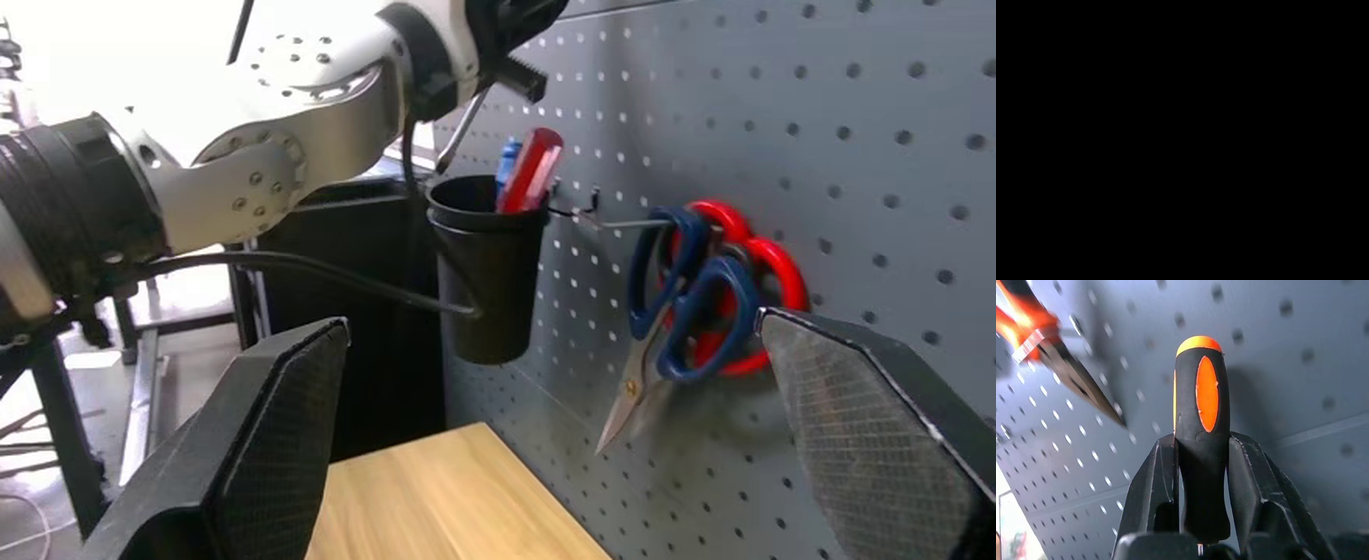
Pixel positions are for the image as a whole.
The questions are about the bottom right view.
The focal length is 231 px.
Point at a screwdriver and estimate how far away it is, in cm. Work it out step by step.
Position in the image: (1199, 425)
Edge pixels: (1202, 336), (1202, 540)
Apparent size = 540 - 336 = 204 px
Physical size: about 8.0 cm
Distance = focal length * physical size / apparent size = 231 * 8.0 / 204 = 9.1 cm
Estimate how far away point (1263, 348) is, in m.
0.123
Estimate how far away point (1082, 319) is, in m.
0.167
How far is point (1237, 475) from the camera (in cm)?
7.9
